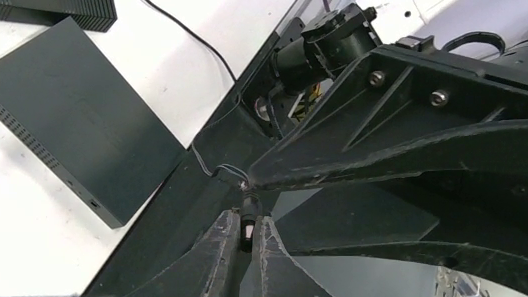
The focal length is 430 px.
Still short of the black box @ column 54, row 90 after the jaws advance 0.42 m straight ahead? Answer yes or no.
No.
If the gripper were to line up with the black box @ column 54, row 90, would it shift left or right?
Left.
